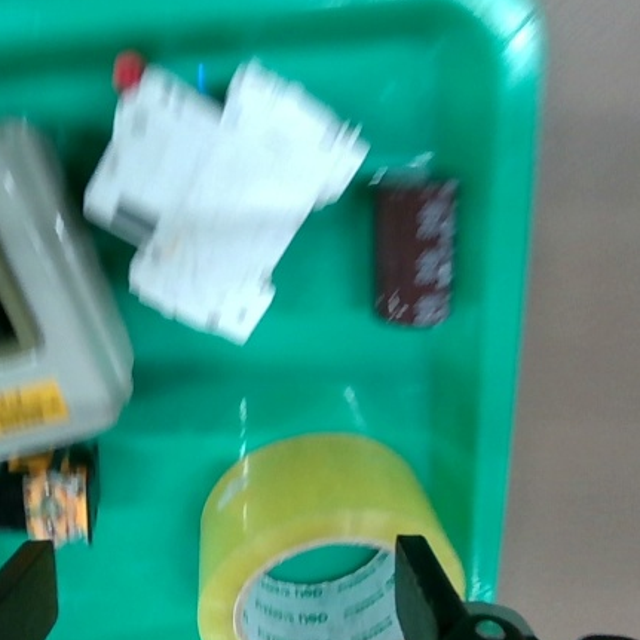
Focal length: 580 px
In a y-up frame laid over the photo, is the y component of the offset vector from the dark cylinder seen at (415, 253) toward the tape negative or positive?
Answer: negative
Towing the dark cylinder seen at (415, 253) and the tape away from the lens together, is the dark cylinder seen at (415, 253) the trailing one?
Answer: yes
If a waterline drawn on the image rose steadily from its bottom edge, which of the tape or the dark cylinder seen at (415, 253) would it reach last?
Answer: the dark cylinder
